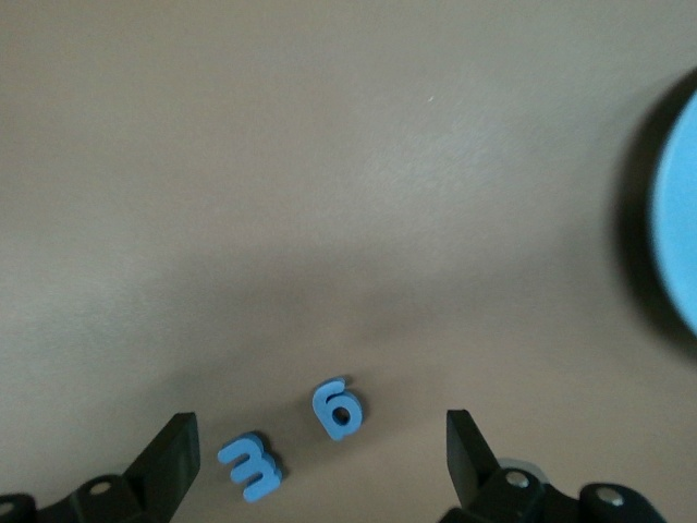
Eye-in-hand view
Query: Let me know the depth of the spot at pixel (323, 47). No need to be exact. Answer in a sentence.
Result: In this image, the depth of the spot at pixel (323, 47) is roughly 232mm.
Query: Let me know the depth of the spot at pixel (65, 255). No need to be exact. Answer in a sentence.
Result: The camera's distance to the spot at pixel (65, 255) comes out to 239mm.
Query: The blue rounded letter near (339, 409) — depth? No need to be exact. Answer in a sentence.
Result: In this image, the depth of the blue rounded letter near (339, 409) is roughly 245mm.
Query: How far off is the spot at pixel (576, 43) from whoever took this picture? No need to be exact. Answer in a sentence.
Result: The z-distance from the camera to the spot at pixel (576, 43) is 233mm.
Query: How far is the spot at pixel (472, 458) from where the picture was taken? No need to be exact. Answer in a sentence.
Result: The z-distance from the camera to the spot at pixel (472, 458) is 116mm.
